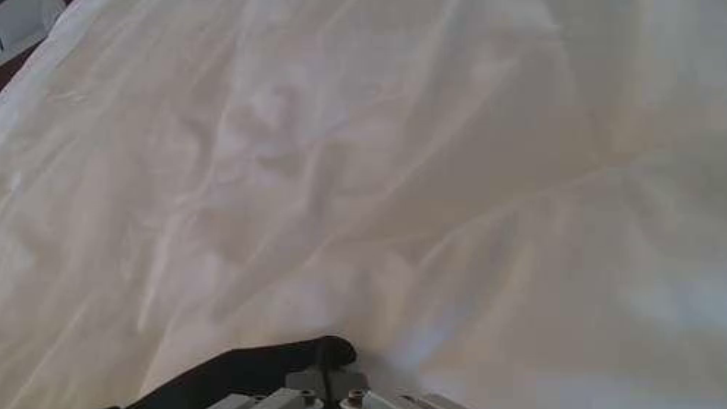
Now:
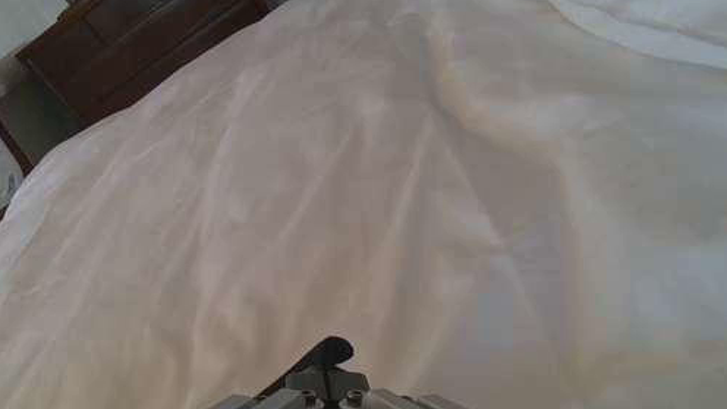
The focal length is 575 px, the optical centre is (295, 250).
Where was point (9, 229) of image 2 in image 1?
[50, 48]
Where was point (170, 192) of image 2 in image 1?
[212, 5]
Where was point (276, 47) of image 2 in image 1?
out of view
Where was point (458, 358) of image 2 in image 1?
[485, 136]
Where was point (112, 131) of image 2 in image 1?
out of view
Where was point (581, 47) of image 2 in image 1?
out of view
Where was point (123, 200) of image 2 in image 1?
[164, 15]
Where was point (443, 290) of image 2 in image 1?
[482, 78]
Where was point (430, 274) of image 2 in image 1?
[471, 64]
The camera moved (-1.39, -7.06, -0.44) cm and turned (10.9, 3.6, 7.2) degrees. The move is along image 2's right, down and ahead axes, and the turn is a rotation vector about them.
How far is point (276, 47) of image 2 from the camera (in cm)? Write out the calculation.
Same point in image 1: out of view, so can't triangulate
Estimated depth ≈ 98.2 cm
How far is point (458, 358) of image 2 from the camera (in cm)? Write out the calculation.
Same point in image 1: (485, 136)
Lens distortion: small
With the camera's turn undone = (485, 136) rotated by (-10.9, -3.6, -7.2) degrees = (434, 228)
Parallax in y = 228 − 358 = -130 px
Pixels from centre = 228 − 250 = -22 px
Depth = (focal length × move down − pixels from centre × move ahead) / parallax = (575 × (-7.06) − (-22) × (-0.44)) / (-130) = (-4059.5 − 9.68) / (-130) = -4069.18 / (-130) = 31.3 cm
